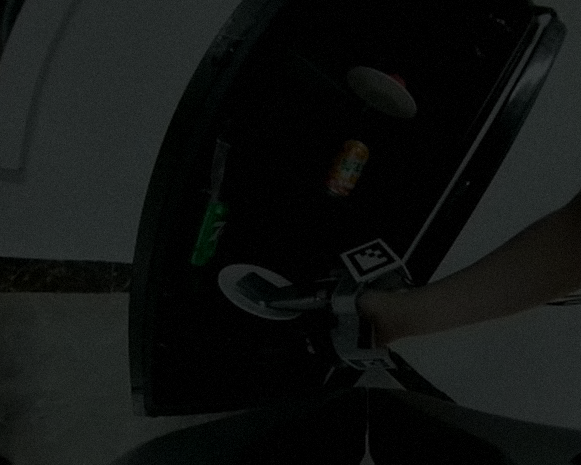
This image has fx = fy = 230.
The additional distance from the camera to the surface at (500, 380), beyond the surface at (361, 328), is 14.6 centimetres.
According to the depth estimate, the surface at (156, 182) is 21.5 centimetres from the camera.
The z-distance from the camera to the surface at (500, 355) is 39.7 centimetres.
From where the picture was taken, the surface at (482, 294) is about 17.6 centimetres away.
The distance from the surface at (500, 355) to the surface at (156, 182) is 80.0 centimetres.
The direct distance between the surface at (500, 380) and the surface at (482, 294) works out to 54.3 centimetres.
